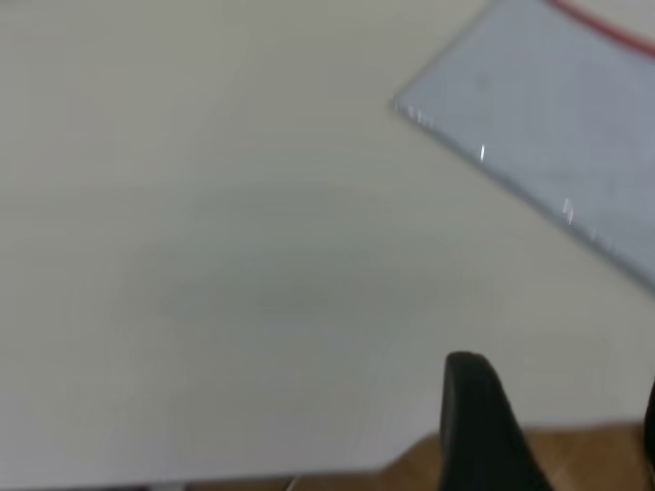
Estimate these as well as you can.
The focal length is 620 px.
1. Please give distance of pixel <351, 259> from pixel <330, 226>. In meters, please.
~0.036 m
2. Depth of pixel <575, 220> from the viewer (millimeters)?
I'd estimate 560 mm.
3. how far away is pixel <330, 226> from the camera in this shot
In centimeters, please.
It's roughly 54.1 cm from the lens.
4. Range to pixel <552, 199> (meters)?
I'd say 0.568 m.
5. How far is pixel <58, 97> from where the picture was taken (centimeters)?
Somewhere near 58.2 cm.
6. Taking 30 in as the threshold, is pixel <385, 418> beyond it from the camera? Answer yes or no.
no
